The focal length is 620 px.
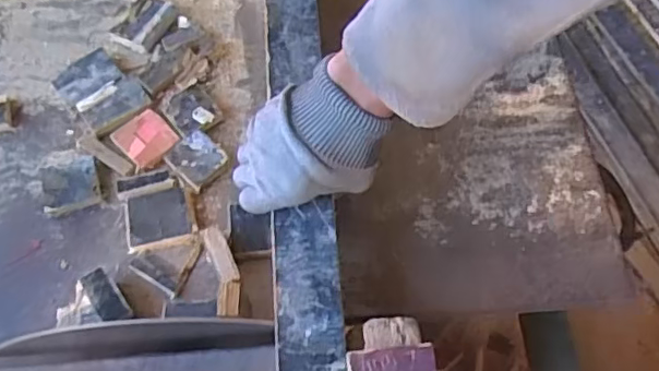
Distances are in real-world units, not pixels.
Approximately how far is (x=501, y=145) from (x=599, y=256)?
0.135 m

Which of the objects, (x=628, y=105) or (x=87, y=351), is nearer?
(x=87, y=351)

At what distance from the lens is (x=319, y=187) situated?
47.8 centimetres

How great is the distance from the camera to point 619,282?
0.544 metres

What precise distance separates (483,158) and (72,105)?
0.402 metres

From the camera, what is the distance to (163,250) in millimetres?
545

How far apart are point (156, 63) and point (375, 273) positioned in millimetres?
306

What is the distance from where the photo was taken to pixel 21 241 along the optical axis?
21.82 inches

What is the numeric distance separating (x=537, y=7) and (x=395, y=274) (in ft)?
0.860

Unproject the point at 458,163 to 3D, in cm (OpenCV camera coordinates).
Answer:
(12.4, -2.1, 59.5)

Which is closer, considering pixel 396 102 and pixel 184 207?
pixel 396 102

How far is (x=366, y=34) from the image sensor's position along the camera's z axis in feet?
1.370

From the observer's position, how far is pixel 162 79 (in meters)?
0.619

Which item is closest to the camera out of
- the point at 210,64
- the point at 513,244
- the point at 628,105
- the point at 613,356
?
the point at 513,244

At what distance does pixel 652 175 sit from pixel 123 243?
1.277 meters

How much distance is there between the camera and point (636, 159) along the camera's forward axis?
4.761 ft

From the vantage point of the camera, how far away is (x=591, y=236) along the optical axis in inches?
21.97

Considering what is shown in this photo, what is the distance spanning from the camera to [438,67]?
403 millimetres

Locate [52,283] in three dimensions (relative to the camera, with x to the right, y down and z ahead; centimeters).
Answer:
(-24.0, 8.5, 53.9)

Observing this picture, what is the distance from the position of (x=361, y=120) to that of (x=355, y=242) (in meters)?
0.143

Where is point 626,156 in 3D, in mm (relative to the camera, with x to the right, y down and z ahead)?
(698, -68, 1457)

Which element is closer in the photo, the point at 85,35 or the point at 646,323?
the point at 85,35

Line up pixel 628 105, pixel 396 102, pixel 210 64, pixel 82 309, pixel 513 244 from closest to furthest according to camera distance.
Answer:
1. pixel 396 102
2. pixel 82 309
3. pixel 513 244
4. pixel 210 64
5. pixel 628 105
